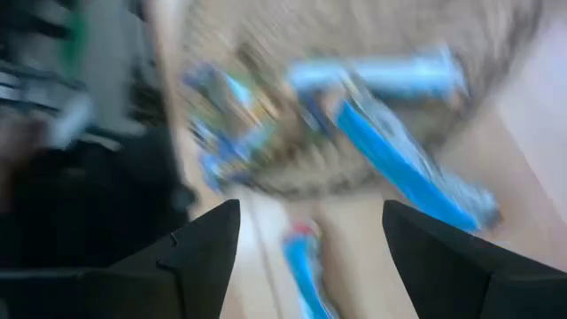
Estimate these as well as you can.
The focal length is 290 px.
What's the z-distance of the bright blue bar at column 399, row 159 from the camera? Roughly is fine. It's 191 mm away.
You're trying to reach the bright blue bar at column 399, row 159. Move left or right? right
